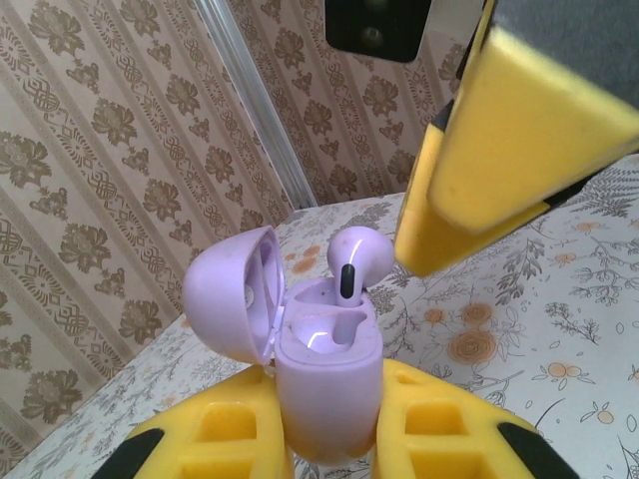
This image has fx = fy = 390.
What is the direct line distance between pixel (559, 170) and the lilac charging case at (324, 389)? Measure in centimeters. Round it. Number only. 6
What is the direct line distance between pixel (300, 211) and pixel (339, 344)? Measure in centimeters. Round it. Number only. 75
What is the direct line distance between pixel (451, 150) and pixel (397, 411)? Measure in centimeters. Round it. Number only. 6
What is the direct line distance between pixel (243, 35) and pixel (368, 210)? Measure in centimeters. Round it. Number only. 42
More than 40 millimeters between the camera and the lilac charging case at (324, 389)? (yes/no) yes
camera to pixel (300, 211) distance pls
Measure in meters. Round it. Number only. 0.82
